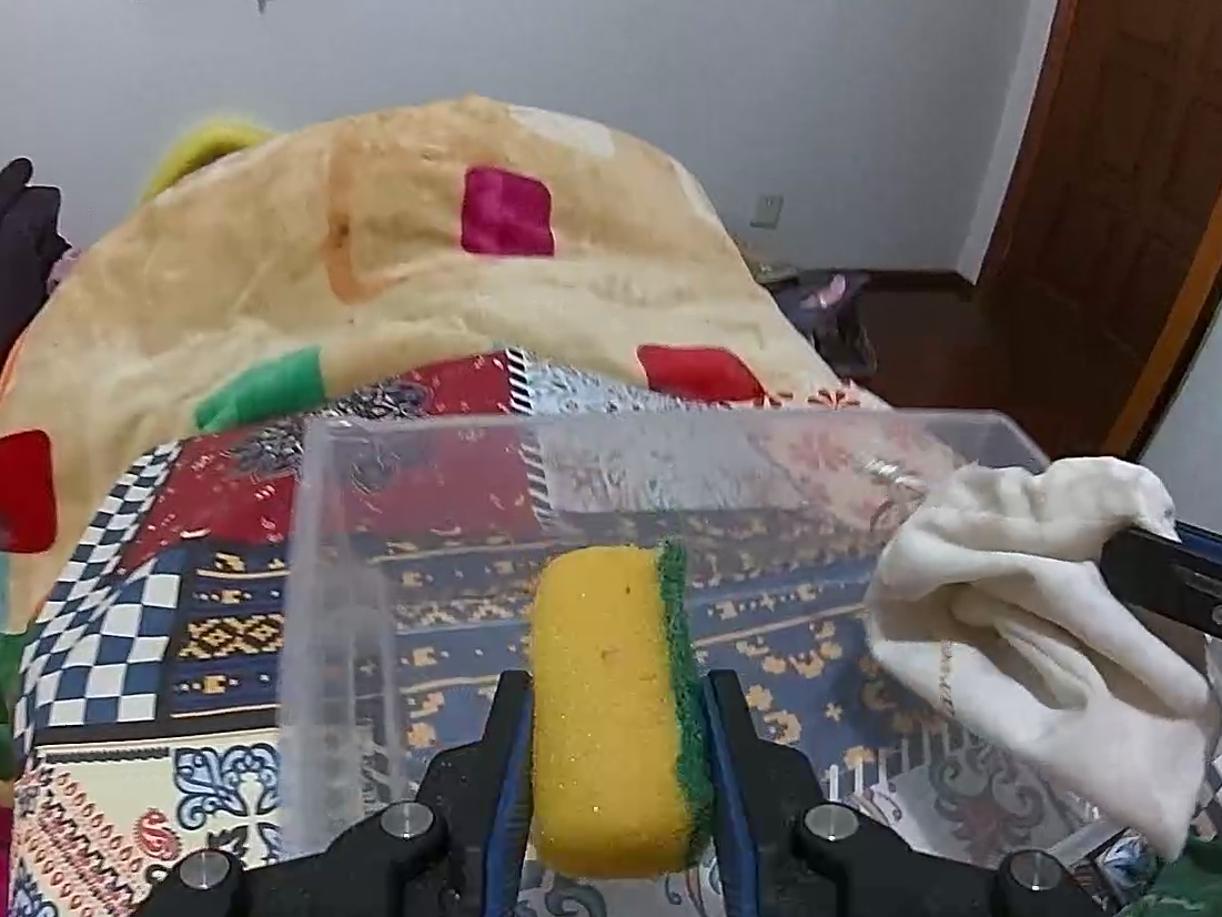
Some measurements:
how far away is the yellow sponge at <624, 793> from the white cloth at <995, 612>
In inches, please. No need to be exact. Number only. Answer: 5
What gripper opening do I need for the yellow sponge at <624, 793>? In inches, please. No need to be exact. Number only. Answer: 1
i need the depth for the white cloth at <995, 612>
In inches, please. No need to be exact. Number only. Answer: 6
